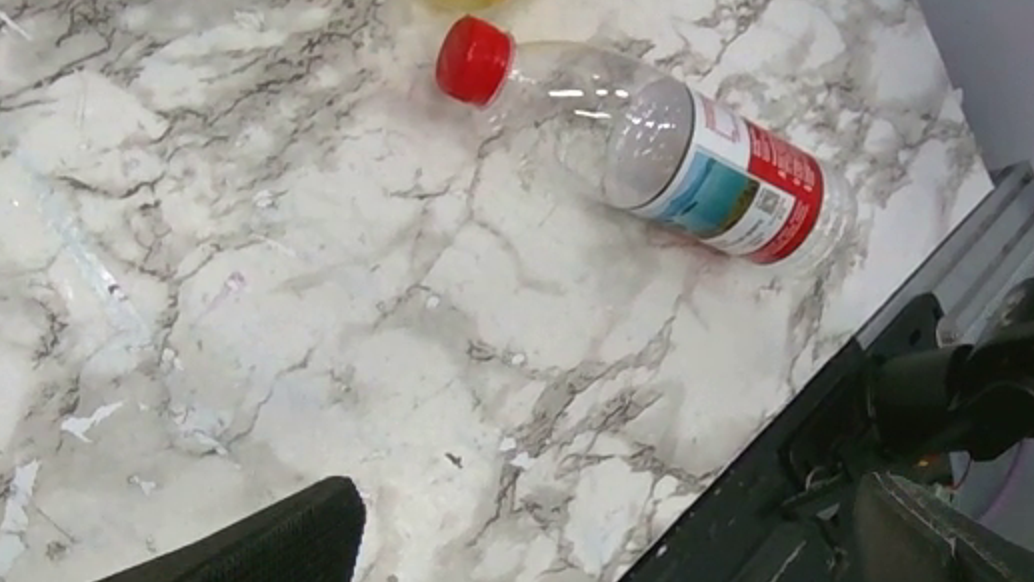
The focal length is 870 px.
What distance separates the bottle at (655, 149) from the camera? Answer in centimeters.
About 38.2 cm
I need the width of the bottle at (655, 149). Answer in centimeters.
About 6.3 cm
